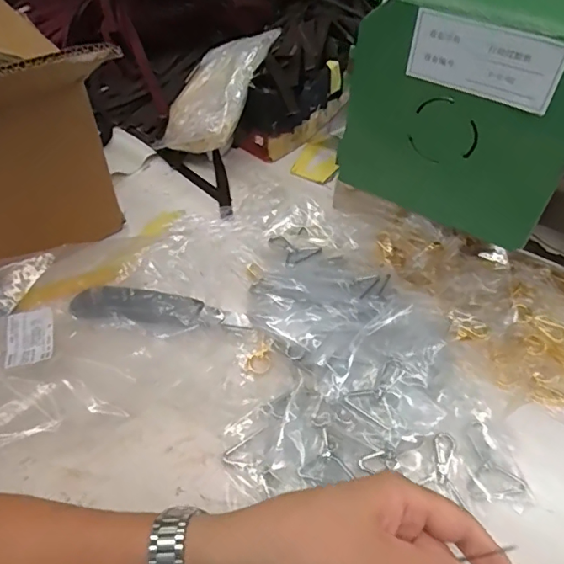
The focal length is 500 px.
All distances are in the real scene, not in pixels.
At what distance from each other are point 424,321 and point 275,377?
6.03 inches

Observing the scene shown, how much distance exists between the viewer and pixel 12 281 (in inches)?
17.47

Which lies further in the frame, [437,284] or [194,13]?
[194,13]

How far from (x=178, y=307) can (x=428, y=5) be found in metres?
0.333

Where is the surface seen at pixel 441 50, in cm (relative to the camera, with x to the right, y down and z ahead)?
(9.7, -14.1, 30.5)

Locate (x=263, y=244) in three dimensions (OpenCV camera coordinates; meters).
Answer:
(-0.021, -0.042, 0.567)

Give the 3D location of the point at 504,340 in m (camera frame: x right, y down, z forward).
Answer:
(0.217, 0.057, 0.487)

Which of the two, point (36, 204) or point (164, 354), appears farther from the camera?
point (36, 204)

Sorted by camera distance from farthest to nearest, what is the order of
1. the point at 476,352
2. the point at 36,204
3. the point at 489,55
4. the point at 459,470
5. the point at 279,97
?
the point at 279,97
the point at 36,204
the point at 476,352
the point at 459,470
the point at 489,55

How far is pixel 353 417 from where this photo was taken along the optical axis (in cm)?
42.4

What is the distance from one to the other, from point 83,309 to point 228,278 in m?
0.150

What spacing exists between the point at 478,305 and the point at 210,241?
301mm

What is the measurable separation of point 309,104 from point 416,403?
1.443ft

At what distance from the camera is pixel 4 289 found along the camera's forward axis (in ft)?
1.450

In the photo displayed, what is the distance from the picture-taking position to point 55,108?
0.448m

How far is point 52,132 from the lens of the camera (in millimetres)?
473

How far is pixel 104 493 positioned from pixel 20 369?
0.409ft

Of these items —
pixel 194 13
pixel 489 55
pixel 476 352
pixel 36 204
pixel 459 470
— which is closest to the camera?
pixel 489 55

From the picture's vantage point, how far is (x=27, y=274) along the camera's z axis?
446mm

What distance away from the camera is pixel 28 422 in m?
0.416

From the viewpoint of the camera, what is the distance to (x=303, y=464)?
0.403m

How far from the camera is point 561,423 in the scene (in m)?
0.448

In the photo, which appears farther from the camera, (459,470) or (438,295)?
(438,295)
